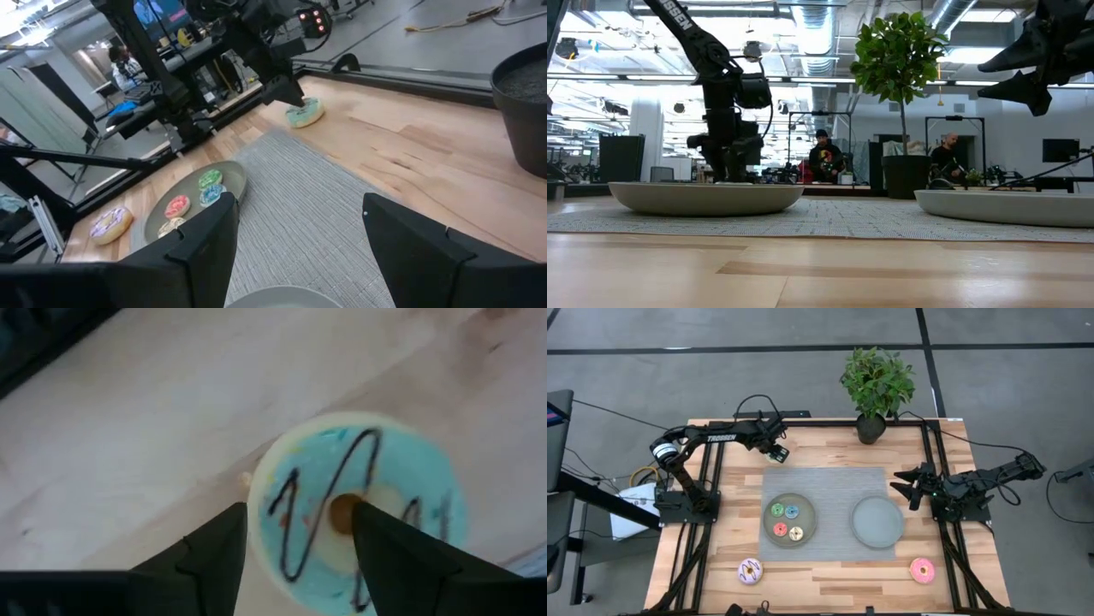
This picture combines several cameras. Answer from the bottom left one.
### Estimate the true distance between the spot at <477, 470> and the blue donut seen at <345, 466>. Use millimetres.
Roughly 66 millimetres

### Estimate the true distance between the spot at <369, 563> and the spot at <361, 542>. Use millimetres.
Roughly 7 millimetres

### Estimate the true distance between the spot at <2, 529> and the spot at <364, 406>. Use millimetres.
Roughly 202 millimetres

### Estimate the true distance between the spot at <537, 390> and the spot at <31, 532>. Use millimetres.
Roughly 254 millimetres

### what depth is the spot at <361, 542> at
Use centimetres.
Roughly 9.5 centimetres

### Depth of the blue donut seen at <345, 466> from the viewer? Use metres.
Roughly 0.107 metres

